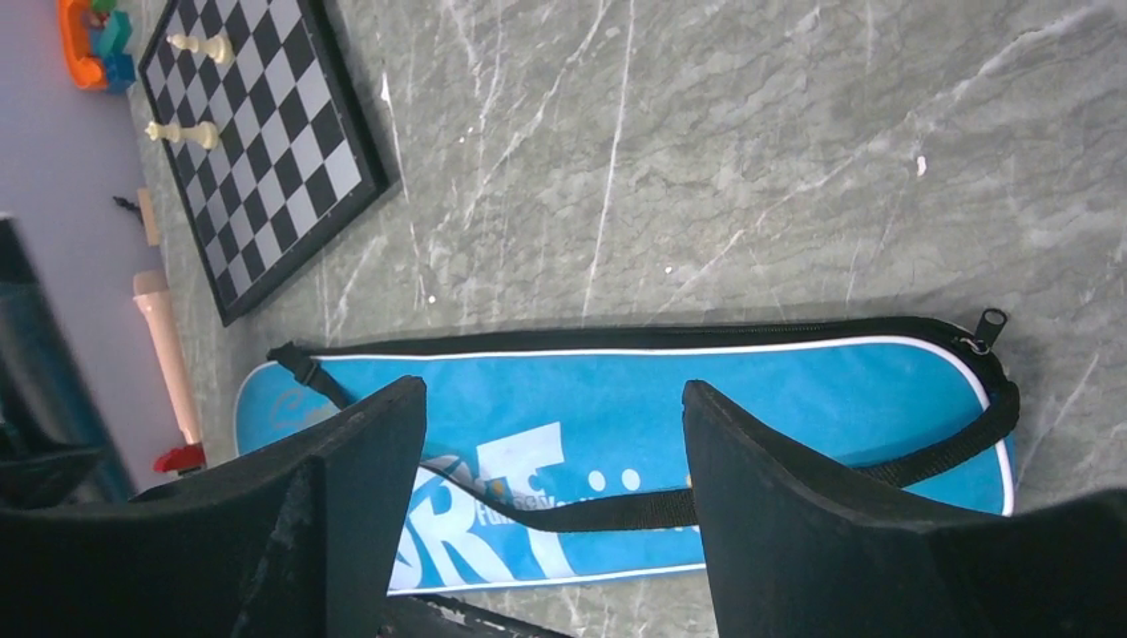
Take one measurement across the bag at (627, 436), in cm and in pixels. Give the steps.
Actual size ≈ 14.6 cm
Opposite edges: (622, 327), (635, 575)
Size in pixels = √((635 − 622)² + (575 − 327)²) = 248 px
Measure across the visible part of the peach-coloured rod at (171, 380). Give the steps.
Actual size ≈ 23.1 cm
Opposite edges: (146, 271), (186, 442)
Size in pixels = √((186 − 146)² + (442 − 271)²) = 176 px
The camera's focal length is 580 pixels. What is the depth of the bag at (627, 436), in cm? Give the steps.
Depth = focal length × actual size / size in pixels = 580 × 14.6 / 248 = 34.1 cm
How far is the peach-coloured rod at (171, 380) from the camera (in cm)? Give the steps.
Depth = focal length × actual size / size in pixels = 580 × 23.1 / 176 = 76.1 cm
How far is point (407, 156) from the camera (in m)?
0.43
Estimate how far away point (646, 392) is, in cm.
31.3
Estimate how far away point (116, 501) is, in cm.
52.5
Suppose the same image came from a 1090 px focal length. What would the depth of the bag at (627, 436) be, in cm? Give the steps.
Depth = focal length × actual size / size in pixels = 1090 × 14.6 / 248 = 64.2 cm
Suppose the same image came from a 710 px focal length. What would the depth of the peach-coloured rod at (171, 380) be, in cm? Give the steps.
Depth = focal length × actual size / size in pixels = 710 × 23.1 / 176 = 93.2 cm
